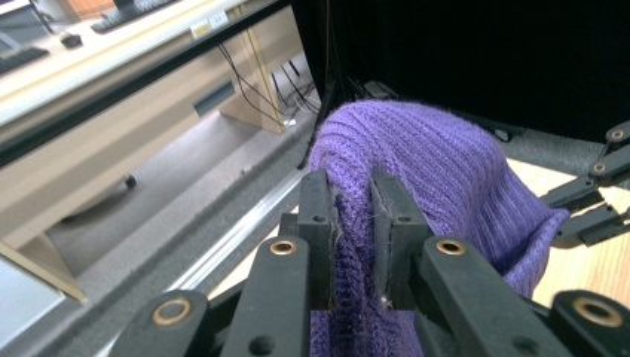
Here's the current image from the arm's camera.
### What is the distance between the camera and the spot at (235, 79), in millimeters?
Roughly 1422 mm.

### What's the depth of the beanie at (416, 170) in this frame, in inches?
Approximately 4.8 in.

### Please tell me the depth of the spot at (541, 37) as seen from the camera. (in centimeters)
It's about 103.9 cm away.

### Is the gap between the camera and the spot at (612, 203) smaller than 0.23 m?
No.

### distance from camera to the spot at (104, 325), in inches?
44.3 in or so.

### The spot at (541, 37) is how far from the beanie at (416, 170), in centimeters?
It comes to 123.9 cm.

